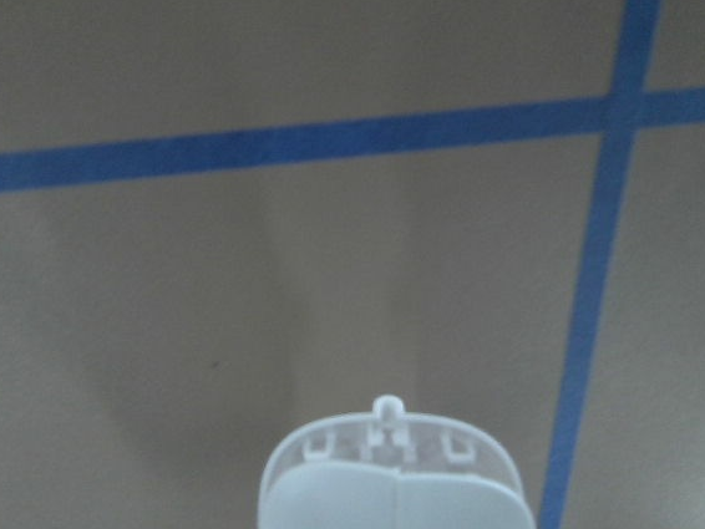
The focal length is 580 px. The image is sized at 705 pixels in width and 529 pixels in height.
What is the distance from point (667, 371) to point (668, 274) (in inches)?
1.63

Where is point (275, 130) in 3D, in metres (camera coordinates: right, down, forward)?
(-0.021, -0.037, 0.160)

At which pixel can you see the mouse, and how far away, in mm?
(394, 508), 130 mm

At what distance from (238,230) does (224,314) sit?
29 millimetres

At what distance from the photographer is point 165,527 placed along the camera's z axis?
0.216m

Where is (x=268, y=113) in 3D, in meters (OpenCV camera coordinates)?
(-0.023, -0.041, 0.157)

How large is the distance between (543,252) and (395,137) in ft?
0.203

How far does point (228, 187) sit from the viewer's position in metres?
0.162

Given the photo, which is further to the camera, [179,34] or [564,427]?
[564,427]

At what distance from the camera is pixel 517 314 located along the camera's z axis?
0.194 meters

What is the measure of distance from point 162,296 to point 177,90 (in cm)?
6.2

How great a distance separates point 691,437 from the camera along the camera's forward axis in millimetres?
229

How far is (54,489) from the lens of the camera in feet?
0.662

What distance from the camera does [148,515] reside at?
0.696 feet

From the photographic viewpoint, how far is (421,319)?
0.191 meters

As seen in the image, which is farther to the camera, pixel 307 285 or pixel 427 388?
pixel 427 388

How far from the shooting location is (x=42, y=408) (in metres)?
0.187

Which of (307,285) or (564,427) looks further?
(564,427)
